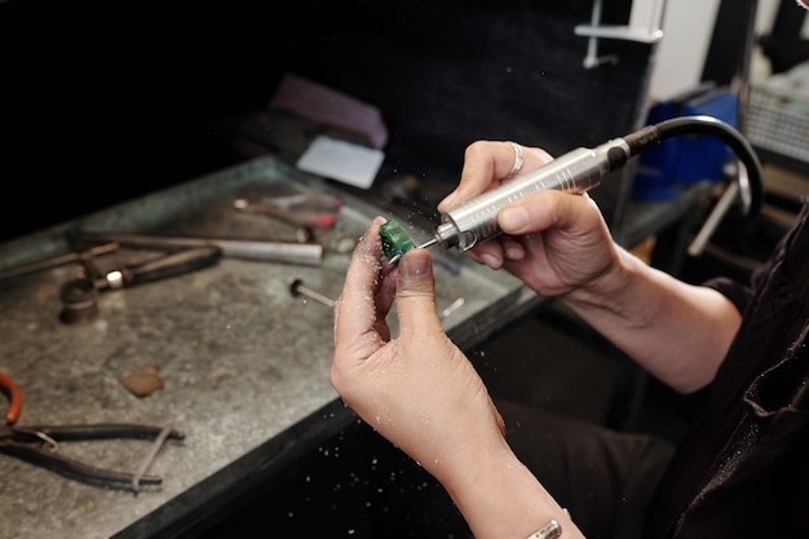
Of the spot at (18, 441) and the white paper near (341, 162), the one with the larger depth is the white paper near (341, 162).
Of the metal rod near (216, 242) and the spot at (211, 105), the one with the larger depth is the spot at (211, 105).
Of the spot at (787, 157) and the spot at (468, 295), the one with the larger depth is the spot at (787, 157).
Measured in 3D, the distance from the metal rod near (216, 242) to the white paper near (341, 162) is 0.22 m.
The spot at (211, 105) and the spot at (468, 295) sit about 0.46 m from each other.
